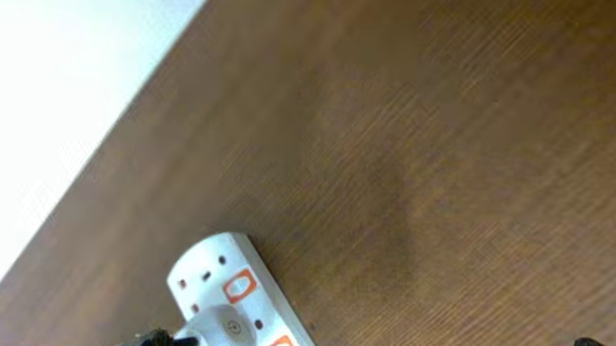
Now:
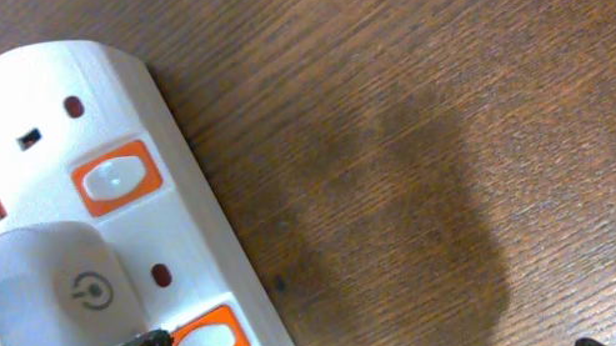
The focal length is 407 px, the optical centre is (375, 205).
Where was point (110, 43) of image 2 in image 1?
[233, 230]
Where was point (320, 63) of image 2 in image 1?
[317, 221]
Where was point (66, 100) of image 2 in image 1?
[219, 257]
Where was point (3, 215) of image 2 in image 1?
[197, 310]
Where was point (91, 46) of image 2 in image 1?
[226, 234]
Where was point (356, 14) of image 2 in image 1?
[329, 197]
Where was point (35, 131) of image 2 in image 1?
[208, 272]
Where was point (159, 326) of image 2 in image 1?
out of view
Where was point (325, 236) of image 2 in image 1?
[329, 299]
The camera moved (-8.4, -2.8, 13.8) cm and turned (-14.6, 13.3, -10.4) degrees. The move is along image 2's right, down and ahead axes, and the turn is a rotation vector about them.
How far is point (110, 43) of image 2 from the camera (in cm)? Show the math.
Same point in image 1: (233, 230)
Lens distortion: small
With the camera's turn undone = (233, 230) rotated by (14.6, -13.3, 10.4) degrees = (117, 82)
Shift in y = 82 - 43 = 39 px
Pixels from centre = 82 - 205 = -123 px
Depth = (focal length × move down - pixels from centre × move ahead) / shift = (407 × (-2.8) - (-123) × 13.8) / 39 = (-1139.6 - (-1697.4)) / 39 = 557.8 / 39 = 14.3 cm
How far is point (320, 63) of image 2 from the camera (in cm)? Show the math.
Same point in image 1: (317, 221)
Lens distortion: small
With the camera's turn undone = (317, 221) rotated by (14.6, -13.3, 10.4) degrees = (220, 92)
Shift in x = 220 - 320 = -100 px
Pixels from centre = 220 - 375 = -155 px
Depth = (focal length × move right - pixels from centre × move ahead) / shift = (407 × (-8.4) - (-155) × 13.8) / (-100) = (-3418.8 - (-2139)) / (-100) = -1279.8 / (-100) = 12.8 cm
